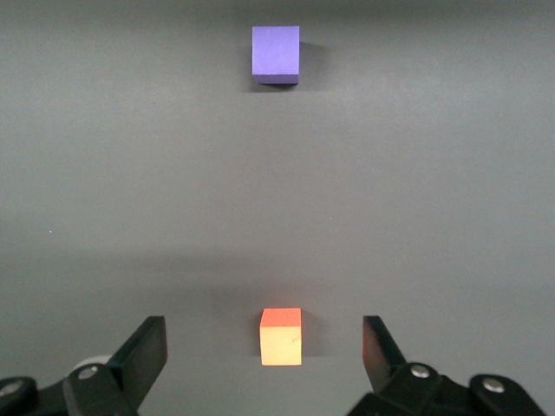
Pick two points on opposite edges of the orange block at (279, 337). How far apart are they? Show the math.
True size: about 6.1 cm
Edge pixels: (260, 337), (301, 337)
Size in pixels = 301 - 260 = 41 px
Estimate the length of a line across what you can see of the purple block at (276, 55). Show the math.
True size: about 6.1 cm
Edge pixels: (252, 55), (298, 55)
Size in pixels = 298 - 252 = 46 px
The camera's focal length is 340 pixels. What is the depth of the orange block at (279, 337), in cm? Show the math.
Depth = focal length * true size / size in pixels = 340 * 6.1 / 41 = 50.6 cm
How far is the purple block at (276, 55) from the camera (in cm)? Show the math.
Depth = focal length * true size / size in pixels = 340 * 6.1 / 46 = 45.1 cm
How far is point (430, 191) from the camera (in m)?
0.510
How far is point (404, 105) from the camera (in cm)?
49.3
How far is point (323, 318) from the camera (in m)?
0.553
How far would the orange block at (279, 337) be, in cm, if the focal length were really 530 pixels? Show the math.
Depth = focal length * true size / size in pixels = 530 * 6.1 / 41 = 78.9 cm
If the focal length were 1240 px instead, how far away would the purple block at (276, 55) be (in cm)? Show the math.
Depth = focal length * true size / size in pixels = 1240 * 6.1 / 46 = 164.4 cm
